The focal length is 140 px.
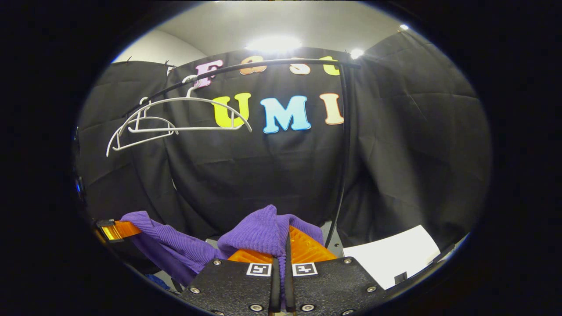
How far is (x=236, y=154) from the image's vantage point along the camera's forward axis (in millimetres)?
1008

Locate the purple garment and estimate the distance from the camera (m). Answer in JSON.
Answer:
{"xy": [263, 230], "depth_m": 0.111}

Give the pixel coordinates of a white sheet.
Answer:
(395, 256)

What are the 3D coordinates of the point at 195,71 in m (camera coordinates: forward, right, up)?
(0.843, -0.805, 0.950)

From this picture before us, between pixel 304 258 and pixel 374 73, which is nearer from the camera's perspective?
pixel 304 258

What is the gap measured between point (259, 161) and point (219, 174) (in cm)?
34.1

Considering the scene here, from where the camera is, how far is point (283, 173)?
1.09 m

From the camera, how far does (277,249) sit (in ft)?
0.29

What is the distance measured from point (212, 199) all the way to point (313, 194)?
885mm

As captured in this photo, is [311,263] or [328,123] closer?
[311,263]

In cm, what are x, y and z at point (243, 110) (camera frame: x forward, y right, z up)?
(96.6, -28.9, 43.7)

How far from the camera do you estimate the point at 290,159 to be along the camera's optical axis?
1.06 meters

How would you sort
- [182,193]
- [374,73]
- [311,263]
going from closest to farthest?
[311,263], [374,73], [182,193]

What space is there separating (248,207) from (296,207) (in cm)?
42.0

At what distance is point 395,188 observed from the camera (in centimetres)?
64.1

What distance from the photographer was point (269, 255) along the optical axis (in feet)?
0.28

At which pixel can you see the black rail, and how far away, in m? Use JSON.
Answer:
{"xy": [264, 62], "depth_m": 0.276}

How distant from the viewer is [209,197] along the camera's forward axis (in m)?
1.05

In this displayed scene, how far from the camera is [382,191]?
29.26 inches

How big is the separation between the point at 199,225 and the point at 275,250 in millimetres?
1509
